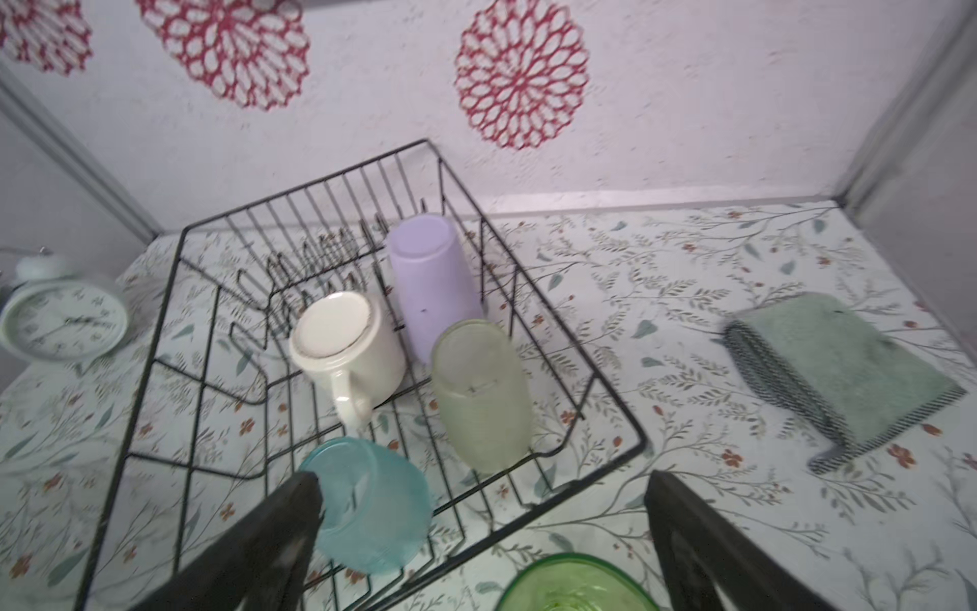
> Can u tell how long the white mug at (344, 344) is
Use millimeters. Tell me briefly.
109 mm end to end.
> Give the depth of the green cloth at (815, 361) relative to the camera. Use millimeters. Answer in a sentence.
I'd say 315 mm.
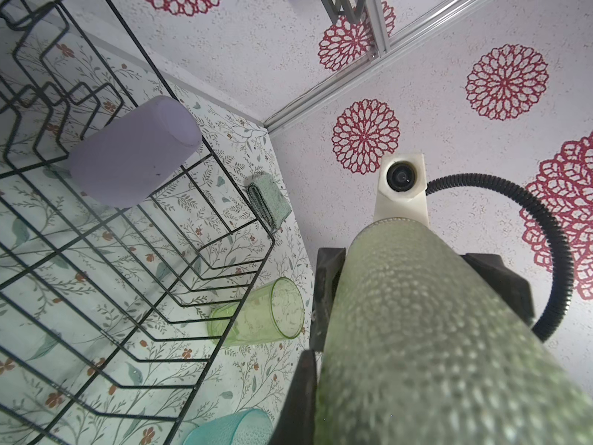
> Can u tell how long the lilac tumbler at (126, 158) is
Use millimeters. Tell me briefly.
145 mm end to end.
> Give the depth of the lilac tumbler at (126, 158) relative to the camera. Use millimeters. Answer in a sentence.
I'd say 267 mm.
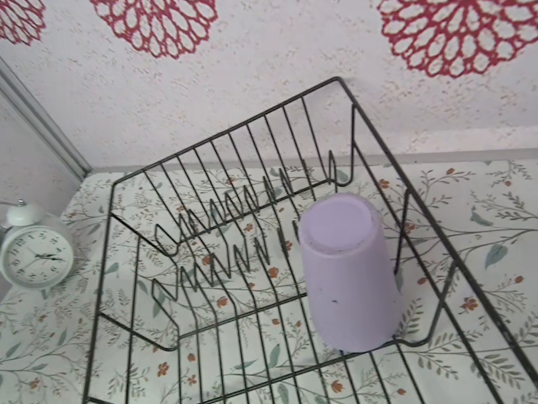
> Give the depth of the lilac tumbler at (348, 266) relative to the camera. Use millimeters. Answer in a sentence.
I'd say 269 mm.
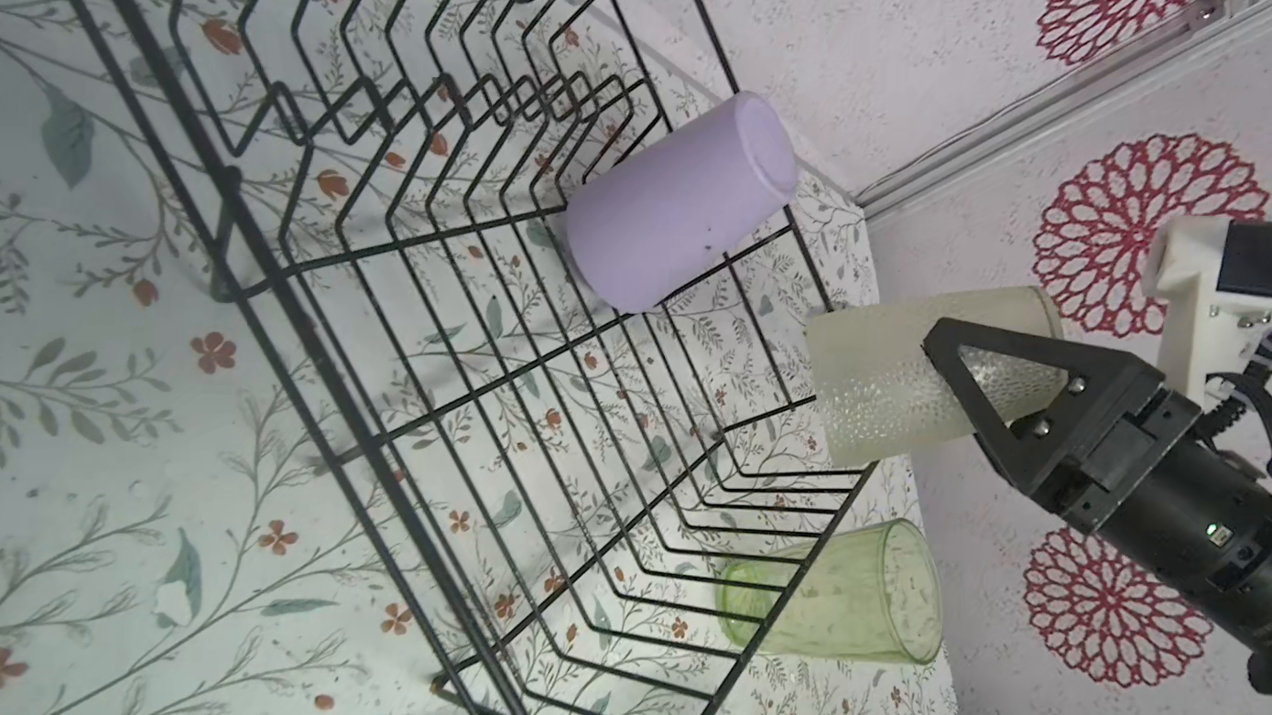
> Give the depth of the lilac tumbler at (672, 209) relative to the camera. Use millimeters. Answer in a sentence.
I'd say 352 mm.
